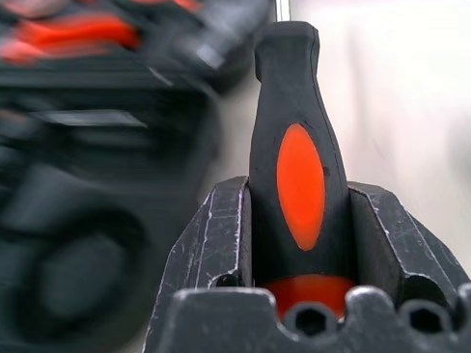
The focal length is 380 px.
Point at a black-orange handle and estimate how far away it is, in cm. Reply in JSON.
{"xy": [302, 225], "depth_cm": 8.0}
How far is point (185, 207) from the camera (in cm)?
15.4
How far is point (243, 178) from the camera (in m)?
0.089
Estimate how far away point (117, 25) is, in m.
0.252
